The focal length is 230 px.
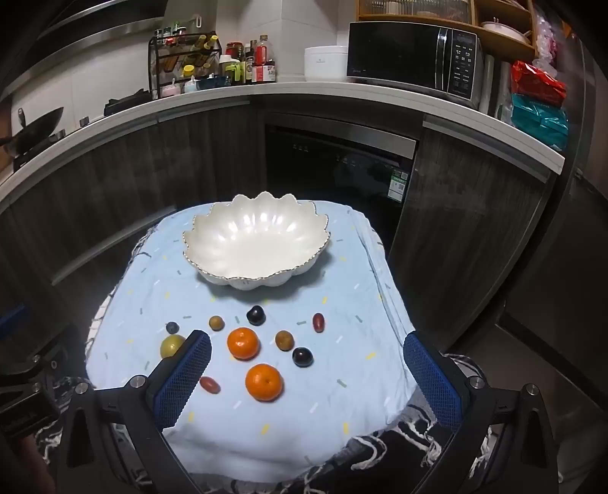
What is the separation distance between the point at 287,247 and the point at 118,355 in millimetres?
390

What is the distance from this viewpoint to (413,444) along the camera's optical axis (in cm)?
19.4

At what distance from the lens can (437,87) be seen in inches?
17.90

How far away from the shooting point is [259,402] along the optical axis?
9.92 inches

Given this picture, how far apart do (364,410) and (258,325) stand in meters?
0.199

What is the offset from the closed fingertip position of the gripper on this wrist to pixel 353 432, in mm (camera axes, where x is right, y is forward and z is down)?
(54, 94, 169)

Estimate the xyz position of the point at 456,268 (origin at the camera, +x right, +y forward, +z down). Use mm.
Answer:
(389, 526, 17)

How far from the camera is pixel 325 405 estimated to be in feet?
0.827

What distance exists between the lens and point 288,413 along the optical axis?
243 millimetres

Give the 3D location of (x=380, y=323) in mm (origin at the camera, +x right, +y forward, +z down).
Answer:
(114, 345, 97)

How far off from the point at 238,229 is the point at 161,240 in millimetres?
203

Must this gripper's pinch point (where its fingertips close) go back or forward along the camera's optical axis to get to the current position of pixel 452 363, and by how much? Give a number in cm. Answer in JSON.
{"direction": "back", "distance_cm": 5.6}

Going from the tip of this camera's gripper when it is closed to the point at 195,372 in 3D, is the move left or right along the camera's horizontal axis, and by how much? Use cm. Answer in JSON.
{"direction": "left", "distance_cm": 4.9}

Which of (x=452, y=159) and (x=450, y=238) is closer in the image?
(x=452, y=159)

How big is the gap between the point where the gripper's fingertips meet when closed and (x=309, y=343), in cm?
21.0

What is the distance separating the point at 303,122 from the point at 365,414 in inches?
30.01

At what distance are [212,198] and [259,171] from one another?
0.234 m

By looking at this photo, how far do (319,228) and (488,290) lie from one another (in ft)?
1.528

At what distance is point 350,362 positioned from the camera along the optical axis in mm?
299

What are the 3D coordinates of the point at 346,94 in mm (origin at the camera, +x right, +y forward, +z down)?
(98, 474, -424)

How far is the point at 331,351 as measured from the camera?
1.025 feet

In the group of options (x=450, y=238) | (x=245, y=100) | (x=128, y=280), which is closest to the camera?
(x=128, y=280)

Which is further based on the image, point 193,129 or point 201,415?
point 193,129

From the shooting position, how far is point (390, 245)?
661mm

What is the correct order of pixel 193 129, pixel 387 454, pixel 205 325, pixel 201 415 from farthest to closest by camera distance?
pixel 193 129 → pixel 205 325 → pixel 201 415 → pixel 387 454

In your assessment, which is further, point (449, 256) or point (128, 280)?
point (449, 256)

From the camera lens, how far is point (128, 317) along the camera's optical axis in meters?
0.326
